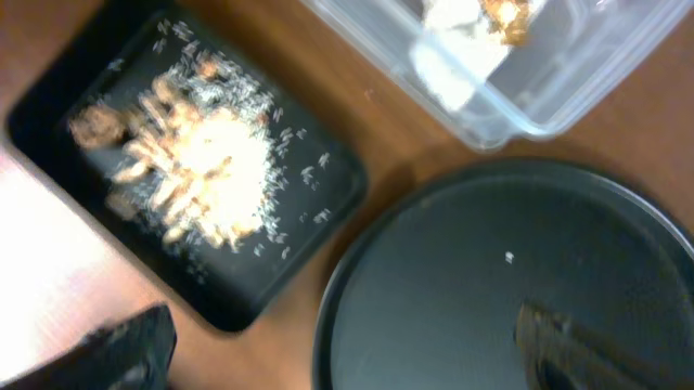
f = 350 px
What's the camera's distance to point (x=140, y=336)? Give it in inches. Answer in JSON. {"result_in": 3}
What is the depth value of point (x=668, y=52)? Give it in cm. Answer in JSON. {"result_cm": 32}
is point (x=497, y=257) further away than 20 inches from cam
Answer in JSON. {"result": false}
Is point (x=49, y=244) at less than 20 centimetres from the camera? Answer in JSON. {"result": false}
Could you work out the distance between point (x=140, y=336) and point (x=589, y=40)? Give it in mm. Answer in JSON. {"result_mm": 384}
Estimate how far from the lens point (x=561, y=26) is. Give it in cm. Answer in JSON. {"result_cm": 31}
